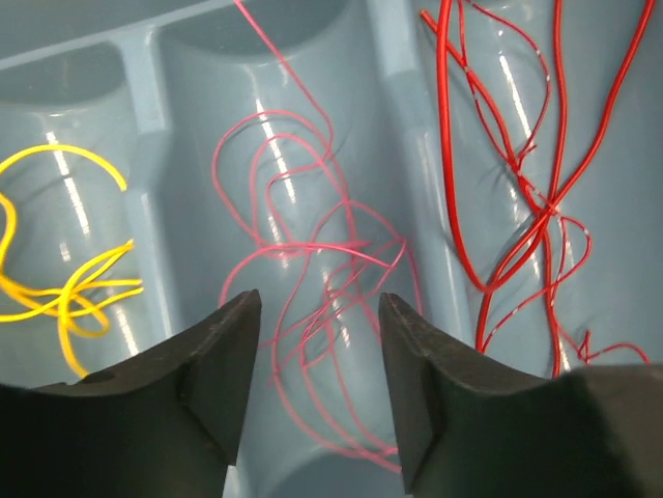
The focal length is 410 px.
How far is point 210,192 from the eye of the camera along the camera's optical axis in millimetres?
226

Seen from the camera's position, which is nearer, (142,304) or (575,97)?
(575,97)

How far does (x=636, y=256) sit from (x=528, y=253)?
0.172ft

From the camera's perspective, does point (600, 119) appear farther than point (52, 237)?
No

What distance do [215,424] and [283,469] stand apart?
16.7cm

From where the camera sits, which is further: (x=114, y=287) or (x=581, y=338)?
(x=114, y=287)

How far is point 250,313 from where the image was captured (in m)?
0.13

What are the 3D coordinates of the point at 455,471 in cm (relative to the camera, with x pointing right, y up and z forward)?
(1.9, -3.5, 6.5)

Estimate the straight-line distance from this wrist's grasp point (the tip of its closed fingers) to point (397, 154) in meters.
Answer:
0.07

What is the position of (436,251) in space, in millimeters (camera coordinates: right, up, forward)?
(40, 1, 161)

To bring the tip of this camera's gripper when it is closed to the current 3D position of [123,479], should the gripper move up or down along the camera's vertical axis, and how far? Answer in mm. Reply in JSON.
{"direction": "down", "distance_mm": 17}

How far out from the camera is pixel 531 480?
42 mm

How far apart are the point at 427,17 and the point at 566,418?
0.677 feet

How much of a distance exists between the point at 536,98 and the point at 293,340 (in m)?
0.19

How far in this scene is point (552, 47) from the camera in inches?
8.18

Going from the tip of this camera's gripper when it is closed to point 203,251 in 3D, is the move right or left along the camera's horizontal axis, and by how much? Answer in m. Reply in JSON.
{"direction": "left", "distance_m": 0.064}

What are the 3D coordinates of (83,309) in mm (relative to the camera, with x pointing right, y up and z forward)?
(-158, -34, 253)

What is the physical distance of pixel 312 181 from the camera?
0.23 m

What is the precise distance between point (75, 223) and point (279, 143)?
0.460ft

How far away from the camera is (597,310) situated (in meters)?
0.22

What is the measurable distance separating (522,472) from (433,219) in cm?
12.3

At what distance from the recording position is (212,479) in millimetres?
92

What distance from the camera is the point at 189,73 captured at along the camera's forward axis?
0.702 ft

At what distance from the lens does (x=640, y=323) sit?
214 millimetres

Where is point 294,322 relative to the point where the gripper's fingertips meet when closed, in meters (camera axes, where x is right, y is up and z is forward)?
(-0.018, -0.024, 0.093)
